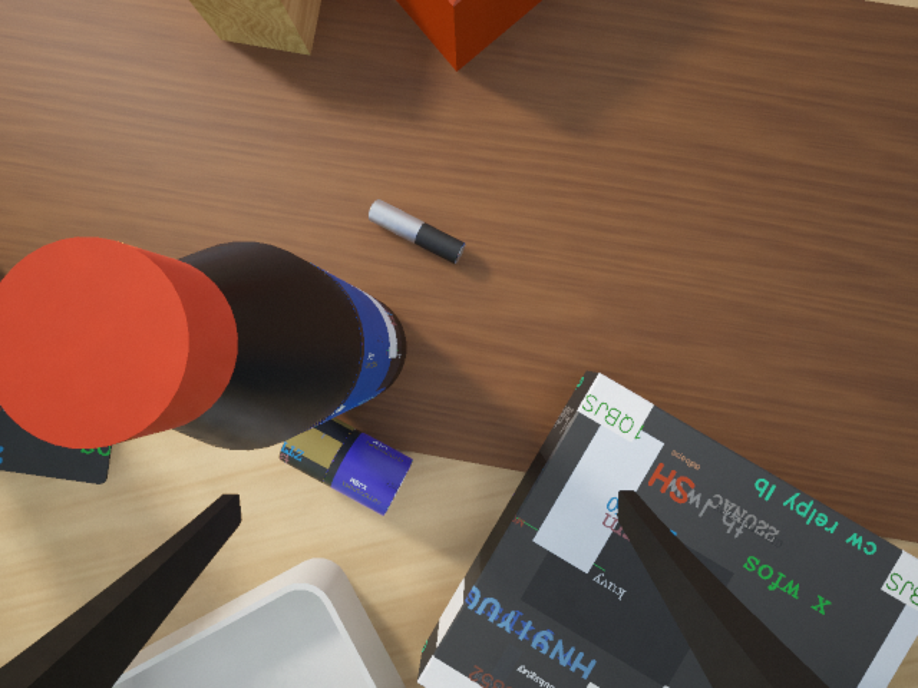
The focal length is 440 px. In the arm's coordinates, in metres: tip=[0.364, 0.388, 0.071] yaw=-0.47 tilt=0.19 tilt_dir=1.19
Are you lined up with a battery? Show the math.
Battery: at (349, 463)
Spot straight below the gripper: (444, 445)
Gap right in the image ≈ -0.037 m
Gap up in the image ≈ -0.002 m
Image right, in the arm's axes = (cos(yaw), sin(yaw)) = (cos(-0.47), sin(-0.47)) = (0.892, -0.453)
Image up, in the arm's axes = (-sin(yaw), cos(yaw)) = (0.453, 0.892)
Move = gap right * image right + gap up * image up = -0.037 * (0.892, -0.453) + (-0.002) * (0.453, 0.892) = (-0.034, 0.015) m
Goal = tip + move = (0.364, 0.388) + (-0.034, 0.015) = (0.330, 0.403) m
Length of the move = sqrt((-0.034)^2 + 0.015^2) = 0.037 m
Lined up (within 0.02 m)? 0.037 >= 0.02, so no
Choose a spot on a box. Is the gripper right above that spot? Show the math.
Box: at (600, 599)
Spot straight below the gripper: (444, 445)
Gap right in the image ≈ 0.063 m
Gap up in the image ≈ -0.058 m
Image right, in the arm's axes = (cos(yaw), sin(yaw)) = (cos(-0.47), sin(-0.47)) = (0.892, -0.453)
Image up, in the arm's axes = (-sin(yaw), cos(yaw)) = (0.453, 0.892)
Move = gap right * image right + gap up * image up = 0.063 * (0.892, -0.453) + (-0.058) * (0.453, 0.892) = (0.030, -0.080) m
Goal = tip + move = (0.364, 0.388) + (0.030, -0.080) = (0.394, 0.308) m
Length of the move = sqrt(0.030^2 + (-0.080)^2) = 0.085 m
Lined up (within 0.02 m)? 0.085 >= 0.02, so no
